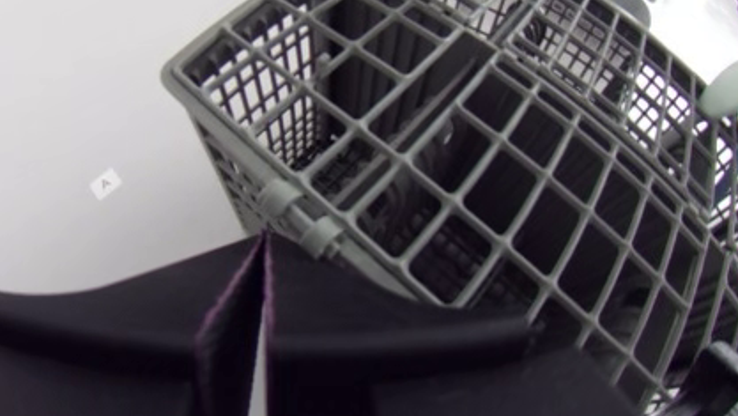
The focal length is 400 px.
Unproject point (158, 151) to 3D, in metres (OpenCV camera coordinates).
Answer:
(-0.123, -0.031, 0.211)

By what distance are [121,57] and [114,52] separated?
0.011 meters

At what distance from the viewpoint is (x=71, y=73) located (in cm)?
22.5

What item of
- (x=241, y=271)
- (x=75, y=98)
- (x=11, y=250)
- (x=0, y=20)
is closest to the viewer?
(x=241, y=271)

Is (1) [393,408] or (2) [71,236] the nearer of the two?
(1) [393,408]

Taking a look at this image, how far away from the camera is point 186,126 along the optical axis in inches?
8.64

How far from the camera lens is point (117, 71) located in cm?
23.0

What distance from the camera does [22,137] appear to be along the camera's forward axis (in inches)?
7.86

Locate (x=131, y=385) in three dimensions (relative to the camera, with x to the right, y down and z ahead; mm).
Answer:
(-24, 21, 35)

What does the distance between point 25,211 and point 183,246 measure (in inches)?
4.48

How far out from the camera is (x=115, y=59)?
0.234 meters

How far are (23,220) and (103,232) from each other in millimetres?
63

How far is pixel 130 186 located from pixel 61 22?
0.663ft

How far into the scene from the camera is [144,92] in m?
0.226

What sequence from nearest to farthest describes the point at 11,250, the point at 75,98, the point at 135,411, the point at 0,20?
the point at 135,411 → the point at 11,250 → the point at 75,98 → the point at 0,20

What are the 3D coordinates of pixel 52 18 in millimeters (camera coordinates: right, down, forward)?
(-280, -163, 246)

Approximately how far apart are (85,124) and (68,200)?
5.7 centimetres

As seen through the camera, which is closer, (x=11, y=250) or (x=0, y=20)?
(x=11, y=250)

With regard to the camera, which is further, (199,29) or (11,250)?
(199,29)

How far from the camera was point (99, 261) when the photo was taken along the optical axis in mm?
181

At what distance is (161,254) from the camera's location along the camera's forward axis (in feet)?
0.618

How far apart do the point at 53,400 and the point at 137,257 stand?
179mm

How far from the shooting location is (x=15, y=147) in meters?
0.196
